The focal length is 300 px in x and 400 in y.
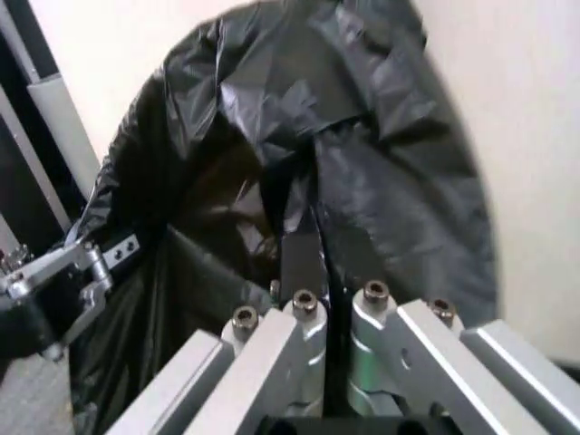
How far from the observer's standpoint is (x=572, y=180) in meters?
0.358

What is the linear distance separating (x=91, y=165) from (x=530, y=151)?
113.0 centimetres

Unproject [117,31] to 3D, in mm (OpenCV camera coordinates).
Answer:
(-298, -250, 517)

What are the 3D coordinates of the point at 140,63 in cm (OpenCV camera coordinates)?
(-26.3, -21.0, 52.8)

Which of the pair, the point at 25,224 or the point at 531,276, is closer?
the point at 531,276

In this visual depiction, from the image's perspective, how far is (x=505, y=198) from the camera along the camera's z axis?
0.394 m

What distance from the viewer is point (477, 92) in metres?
0.358

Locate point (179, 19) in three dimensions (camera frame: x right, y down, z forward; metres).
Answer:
(-0.168, -0.238, 0.465)

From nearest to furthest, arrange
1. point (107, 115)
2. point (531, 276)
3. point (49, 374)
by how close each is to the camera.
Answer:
1. point (531, 276)
2. point (107, 115)
3. point (49, 374)

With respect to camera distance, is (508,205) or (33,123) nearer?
(508,205)

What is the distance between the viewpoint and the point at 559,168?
357 mm

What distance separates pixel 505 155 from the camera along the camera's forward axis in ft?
1.224

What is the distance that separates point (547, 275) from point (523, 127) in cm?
17.8

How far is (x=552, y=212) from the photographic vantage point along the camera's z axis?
380 millimetres

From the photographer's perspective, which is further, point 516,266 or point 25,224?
point 25,224

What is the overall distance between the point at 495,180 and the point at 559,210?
0.266ft

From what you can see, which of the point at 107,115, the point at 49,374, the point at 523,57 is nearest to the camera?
the point at 523,57

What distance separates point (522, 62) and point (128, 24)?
581mm

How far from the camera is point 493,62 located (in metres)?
0.340

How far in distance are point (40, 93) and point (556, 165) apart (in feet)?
4.086

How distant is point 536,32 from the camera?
316mm

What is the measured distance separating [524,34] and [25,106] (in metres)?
1.294

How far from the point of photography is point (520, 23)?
317 millimetres
